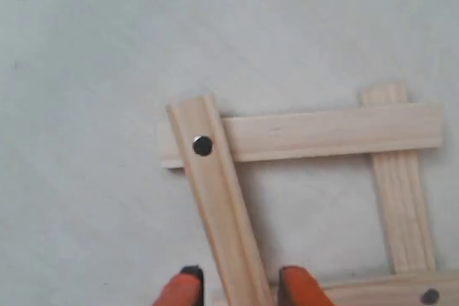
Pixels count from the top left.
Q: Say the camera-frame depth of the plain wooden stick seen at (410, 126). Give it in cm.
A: 16.1 cm
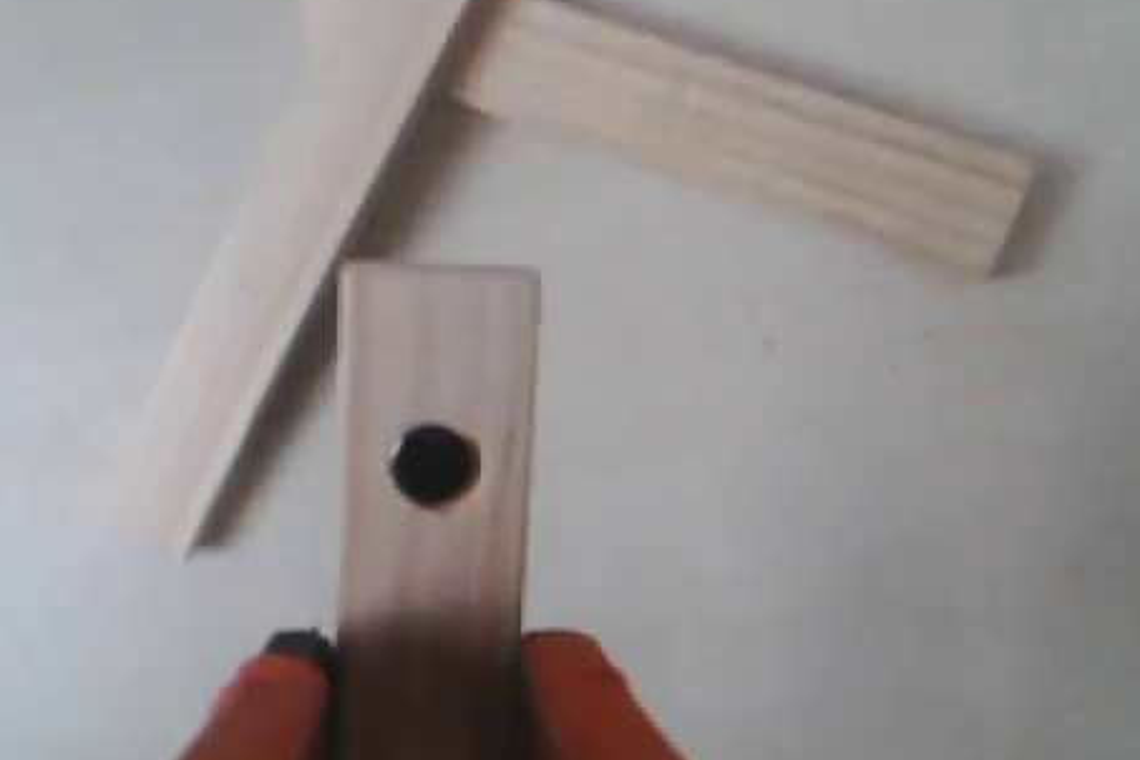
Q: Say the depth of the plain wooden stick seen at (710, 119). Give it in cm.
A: 17.8 cm
